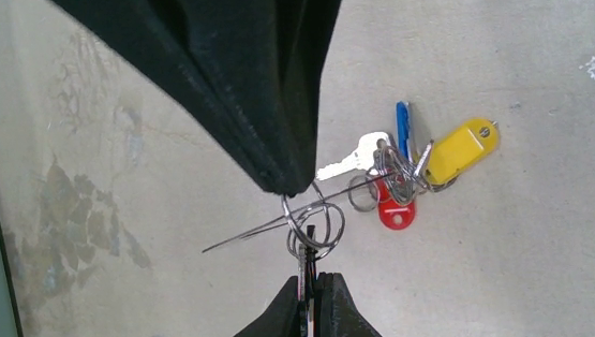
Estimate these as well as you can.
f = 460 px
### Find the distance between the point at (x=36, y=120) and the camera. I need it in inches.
Maybe 15.2 in.

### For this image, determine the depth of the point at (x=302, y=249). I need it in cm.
I'd estimate 13.0 cm.

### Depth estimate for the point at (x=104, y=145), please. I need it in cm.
Somewhere near 36.1 cm.

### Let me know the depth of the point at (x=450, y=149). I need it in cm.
Approximately 25.9 cm.

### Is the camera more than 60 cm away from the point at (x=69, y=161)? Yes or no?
no

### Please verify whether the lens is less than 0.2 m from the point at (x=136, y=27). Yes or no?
yes

